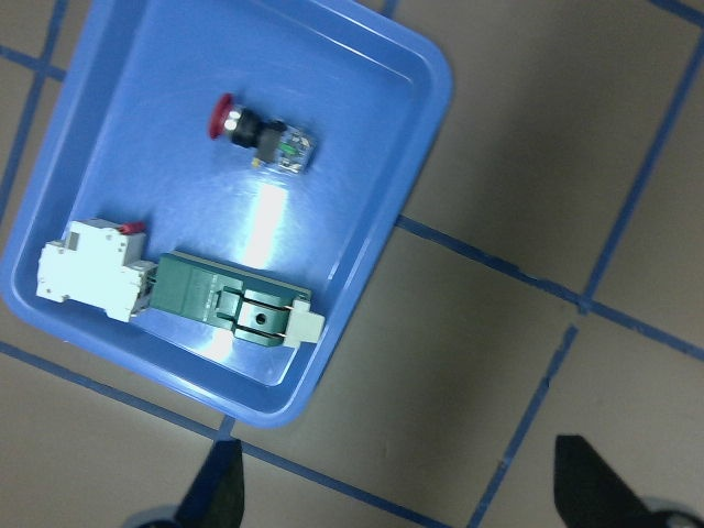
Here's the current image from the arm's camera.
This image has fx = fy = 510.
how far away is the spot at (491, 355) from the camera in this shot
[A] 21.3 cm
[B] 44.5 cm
B
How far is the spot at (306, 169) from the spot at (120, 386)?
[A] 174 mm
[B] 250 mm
B
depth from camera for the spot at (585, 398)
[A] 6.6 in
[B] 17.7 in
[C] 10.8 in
B
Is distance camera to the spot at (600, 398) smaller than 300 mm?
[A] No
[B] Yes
A
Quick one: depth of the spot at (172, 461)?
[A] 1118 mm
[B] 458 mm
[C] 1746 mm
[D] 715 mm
B
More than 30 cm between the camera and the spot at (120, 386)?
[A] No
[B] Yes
B
